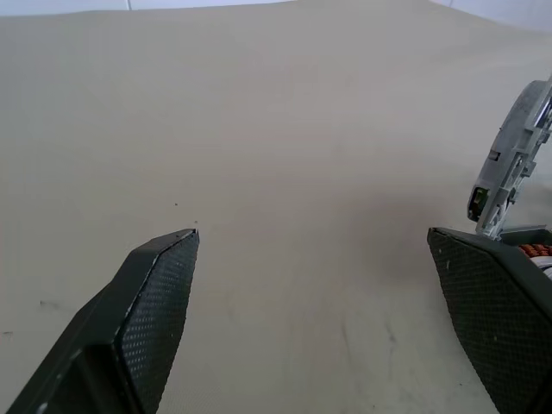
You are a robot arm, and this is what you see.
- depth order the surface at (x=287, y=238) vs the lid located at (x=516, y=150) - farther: The surface at (x=287, y=238).
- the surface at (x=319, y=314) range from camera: 13.4 cm.
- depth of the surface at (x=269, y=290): 13.9 cm.
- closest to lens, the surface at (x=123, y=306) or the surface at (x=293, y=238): The surface at (x=123, y=306).
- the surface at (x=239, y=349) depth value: 11.7 cm.
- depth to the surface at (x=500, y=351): 6.8 cm.
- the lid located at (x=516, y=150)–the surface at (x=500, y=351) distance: 6.7 cm.
